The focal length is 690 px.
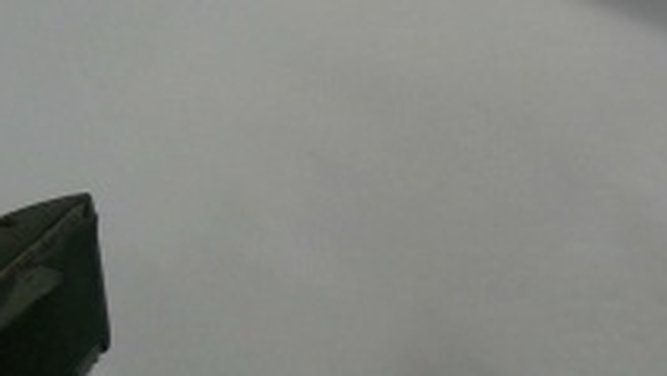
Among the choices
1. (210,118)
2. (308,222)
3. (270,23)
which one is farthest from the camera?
(270,23)

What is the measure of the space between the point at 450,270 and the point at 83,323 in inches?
4.05

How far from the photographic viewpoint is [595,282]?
0.537 feet

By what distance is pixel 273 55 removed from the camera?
21.5 cm

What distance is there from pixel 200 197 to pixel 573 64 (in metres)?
0.116

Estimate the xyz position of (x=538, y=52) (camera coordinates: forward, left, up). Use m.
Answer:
(0.207, -0.063, 0.042)

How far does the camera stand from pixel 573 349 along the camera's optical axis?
15.5cm

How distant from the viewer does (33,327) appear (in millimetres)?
73

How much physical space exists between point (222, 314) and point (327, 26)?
100mm

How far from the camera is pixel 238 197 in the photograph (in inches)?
7.33

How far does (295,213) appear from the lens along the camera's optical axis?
182mm

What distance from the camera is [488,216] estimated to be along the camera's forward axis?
0.579 feet

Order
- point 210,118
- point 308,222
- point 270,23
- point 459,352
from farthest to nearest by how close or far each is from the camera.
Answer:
point 270,23
point 210,118
point 308,222
point 459,352

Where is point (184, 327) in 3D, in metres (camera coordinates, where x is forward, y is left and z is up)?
(0.167, 0.035, -0.033)

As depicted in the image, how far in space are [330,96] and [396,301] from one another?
6.8cm

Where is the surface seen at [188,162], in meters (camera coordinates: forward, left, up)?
(0.194, 0.040, 0.007)

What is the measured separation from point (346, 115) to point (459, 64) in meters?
0.039

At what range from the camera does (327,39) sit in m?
0.216

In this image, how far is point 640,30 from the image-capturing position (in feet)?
0.683

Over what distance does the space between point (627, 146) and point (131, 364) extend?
14.0 cm

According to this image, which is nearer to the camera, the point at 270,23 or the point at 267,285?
the point at 267,285

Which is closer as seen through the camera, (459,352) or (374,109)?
(459,352)

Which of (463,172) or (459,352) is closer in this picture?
(459,352)
